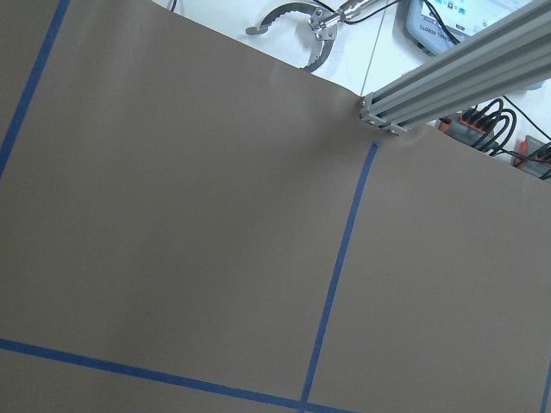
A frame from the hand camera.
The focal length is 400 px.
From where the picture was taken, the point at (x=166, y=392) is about 447 mm away.
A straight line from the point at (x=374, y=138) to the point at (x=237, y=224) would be 218 mm long.
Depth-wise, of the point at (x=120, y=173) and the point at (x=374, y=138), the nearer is the point at (x=120, y=173).
